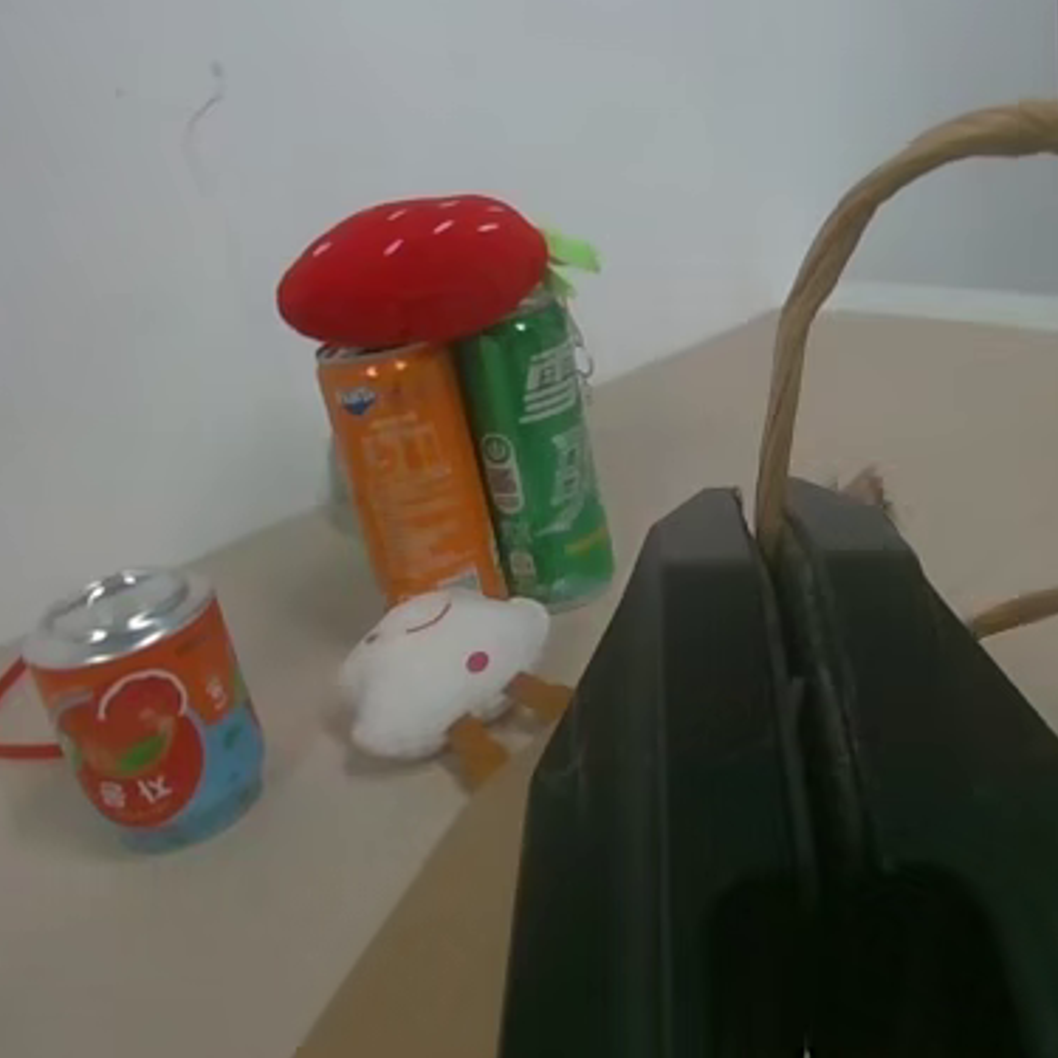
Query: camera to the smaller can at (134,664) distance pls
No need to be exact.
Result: Around 15 inches.
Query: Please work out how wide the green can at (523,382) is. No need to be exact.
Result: Just about 2 inches.
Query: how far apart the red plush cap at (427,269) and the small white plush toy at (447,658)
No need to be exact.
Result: roughly 6 inches
